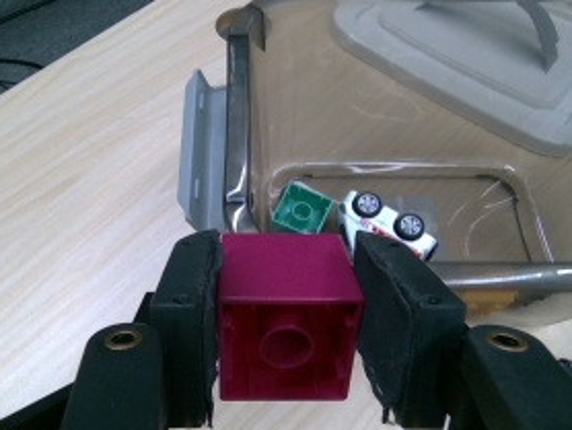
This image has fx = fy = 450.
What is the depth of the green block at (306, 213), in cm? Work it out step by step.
Physical size ≈ 3.3 cm
Edge pixels: (280, 201), (325, 223)
Size in pixels = √((325 - 280)² + (223 - 201)²) = 50 px
Distance from the camera = focal length × physical size / size in pixels = 450 × 3.3 / 50 = 29.7 cm
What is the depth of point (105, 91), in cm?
37.4
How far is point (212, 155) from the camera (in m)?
0.210
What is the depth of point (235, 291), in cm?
9.2
